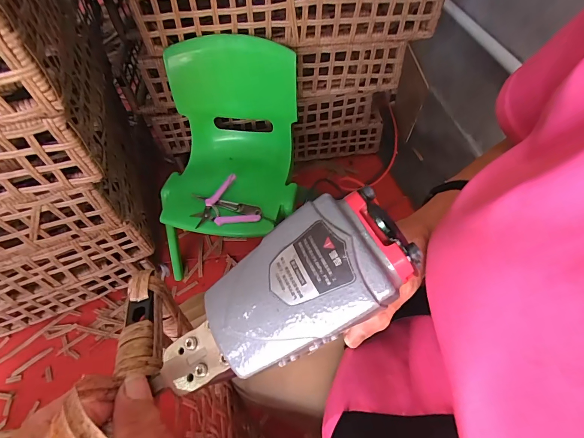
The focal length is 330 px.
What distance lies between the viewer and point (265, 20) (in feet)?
2.299

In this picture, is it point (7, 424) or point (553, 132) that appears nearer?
point (553, 132)

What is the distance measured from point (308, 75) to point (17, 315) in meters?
0.925

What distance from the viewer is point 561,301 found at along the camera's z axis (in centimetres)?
15.6

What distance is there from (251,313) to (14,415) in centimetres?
94.8

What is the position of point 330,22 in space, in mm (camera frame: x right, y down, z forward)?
(83, -424, 720)

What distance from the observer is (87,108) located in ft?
1.849

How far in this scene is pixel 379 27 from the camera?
728 millimetres

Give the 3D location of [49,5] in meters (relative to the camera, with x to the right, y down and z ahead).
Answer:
(-0.357, -0.314, 0.489)

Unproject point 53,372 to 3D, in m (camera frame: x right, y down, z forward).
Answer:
(-0.587, 0.377, 0.819)

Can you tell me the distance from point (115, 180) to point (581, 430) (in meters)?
0.775

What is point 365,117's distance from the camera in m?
1.042

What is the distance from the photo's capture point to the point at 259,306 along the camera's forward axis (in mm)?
158

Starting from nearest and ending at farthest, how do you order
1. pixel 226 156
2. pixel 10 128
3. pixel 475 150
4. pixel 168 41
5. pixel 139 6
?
1. pixel 10 128
2. pixel 139 6
3. pixel 168 41
4. pixel 226 156
5. pixel 475 150

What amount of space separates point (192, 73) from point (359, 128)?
0.544 meters

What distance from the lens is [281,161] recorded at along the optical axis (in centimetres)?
79.7

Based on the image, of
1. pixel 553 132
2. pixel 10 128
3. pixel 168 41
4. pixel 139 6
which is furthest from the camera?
pixel 168 41

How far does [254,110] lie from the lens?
82.2 cm

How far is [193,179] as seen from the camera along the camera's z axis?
2.669 ft

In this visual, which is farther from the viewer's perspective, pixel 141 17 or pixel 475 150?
pixel 475 150

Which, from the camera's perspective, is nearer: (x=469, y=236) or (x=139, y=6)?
(x=469, y=236)

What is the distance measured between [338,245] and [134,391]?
13.9 centimetres

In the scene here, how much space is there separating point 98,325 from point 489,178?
95.1 cm
